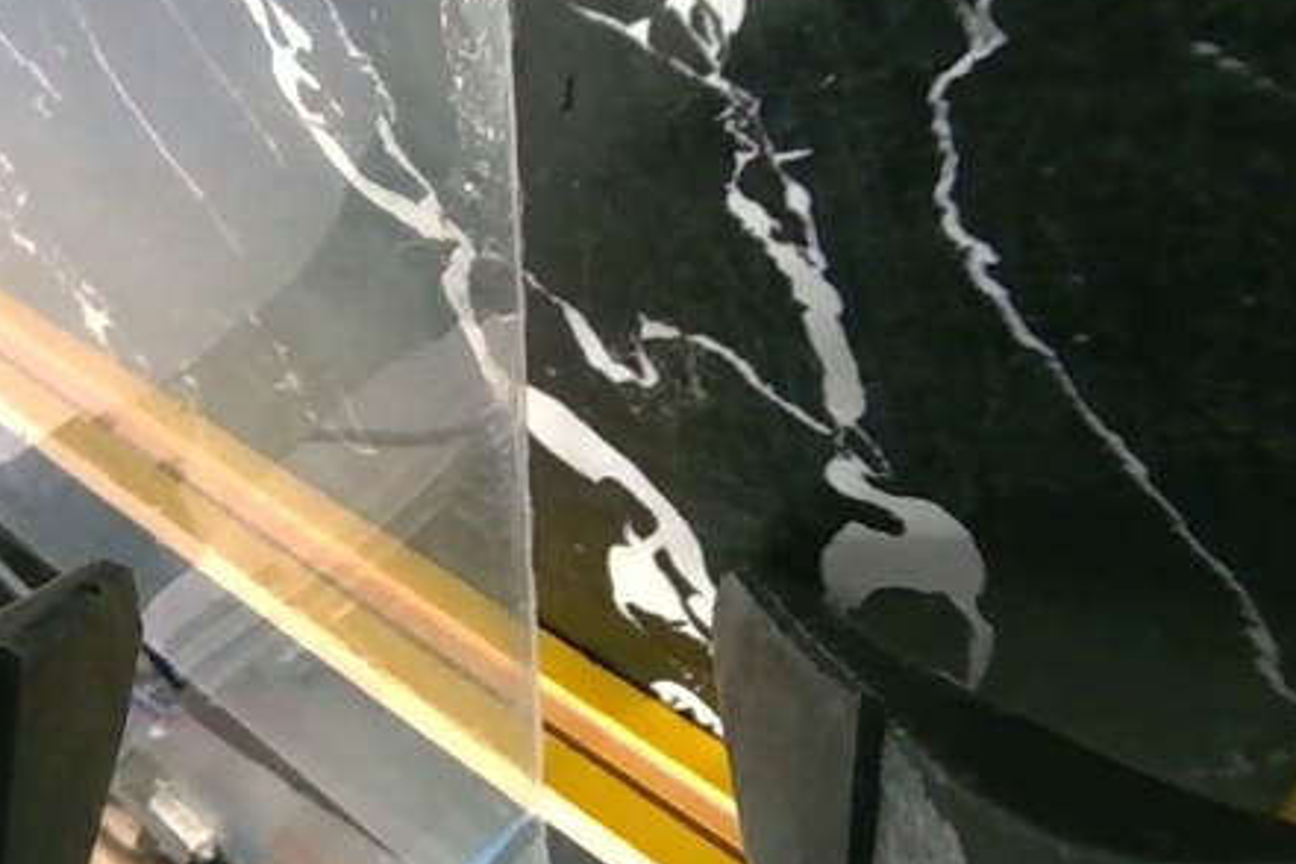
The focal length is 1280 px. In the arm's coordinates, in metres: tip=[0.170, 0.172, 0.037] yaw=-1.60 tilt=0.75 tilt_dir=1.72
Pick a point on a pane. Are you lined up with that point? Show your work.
Pane: at (22, 1)
Going straight down, the gripper lands at: (563, 449)
Error right in the picture ≈ -0.098 m
Error up in the picture ≈ 0.019 m
Picture right, in the arm's axes = (cos(yaw), sin(yaw)) = (cos(-1.60), sin(-1.60)) = (-0.029, -1.000)
Picture up, in the arm's axes = (-sin(yaw), cos(yaw)) = (1.000, -0.029)
Move = error right × picture right + error up × picture up = -0.098 × (-0.029, -1.000) + 0.019 × (1.000, -0.029) = (0.022, 0.097) m
Goal = tip + move = (0.170, 0.172) + (0.022, 0.097) = (0.192, 0.269) m
Length of the move = √(0.022² + 0.097²) = 0.099 m
Lined up (within 0.02 m)? 0.099 ≥ 0.02, so no
